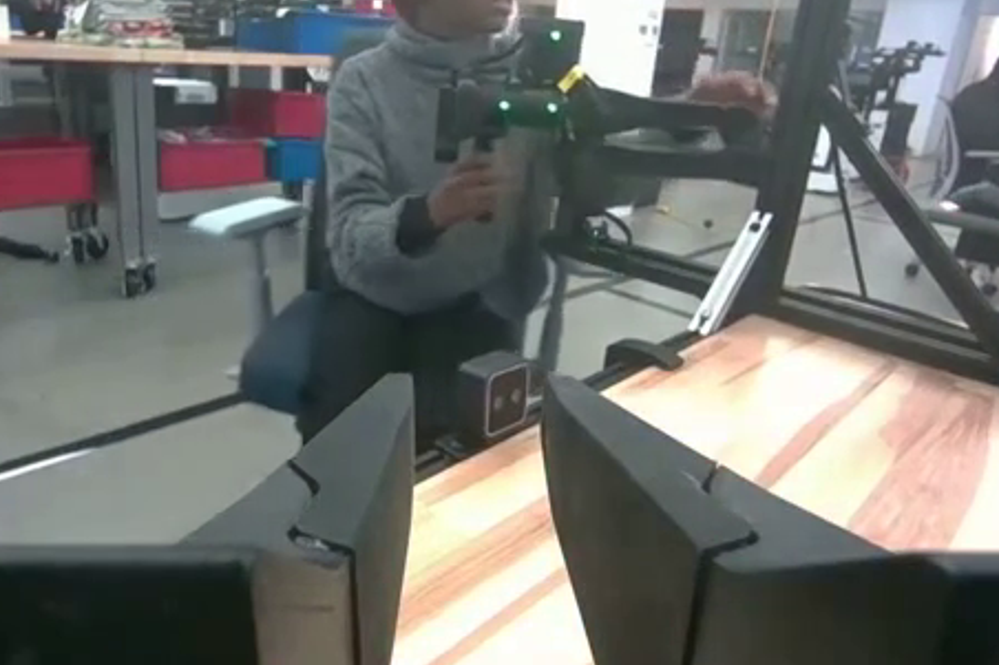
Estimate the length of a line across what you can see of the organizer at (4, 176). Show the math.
Physical size: about 23.5 cm
Endpoints: (3, 140), (6, 209)
Size in the image = sqrt((6 - 3)^2 + (209 - 140)^2) = 69 px
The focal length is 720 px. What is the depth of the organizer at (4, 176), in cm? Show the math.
Distance from the camera = focal length * physical size / size in the image = 720 * 23.5 / 69 = 245.2 cm
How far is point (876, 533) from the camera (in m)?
0.41
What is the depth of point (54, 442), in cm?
177.6
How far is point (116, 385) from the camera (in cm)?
208.6
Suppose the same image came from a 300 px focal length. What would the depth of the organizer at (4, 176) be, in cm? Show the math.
Distance from the camera = focal length * physical size / size in the image = 300 * 23.5 / 69 = 102.2 cm
